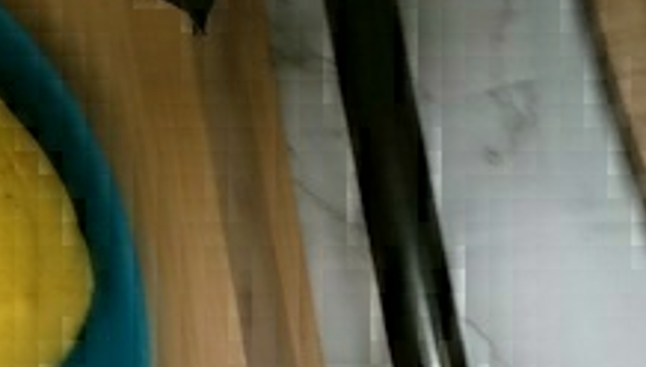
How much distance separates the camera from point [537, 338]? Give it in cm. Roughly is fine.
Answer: 34 centimetres.
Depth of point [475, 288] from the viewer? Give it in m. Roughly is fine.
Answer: 0.34 metres.
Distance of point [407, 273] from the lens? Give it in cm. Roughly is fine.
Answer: 26 centimetres.
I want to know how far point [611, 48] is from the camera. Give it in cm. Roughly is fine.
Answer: 33 centimetres.
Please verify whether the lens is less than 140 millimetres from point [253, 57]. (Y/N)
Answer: N.
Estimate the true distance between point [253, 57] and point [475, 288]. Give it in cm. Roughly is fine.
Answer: 12 centimetres.
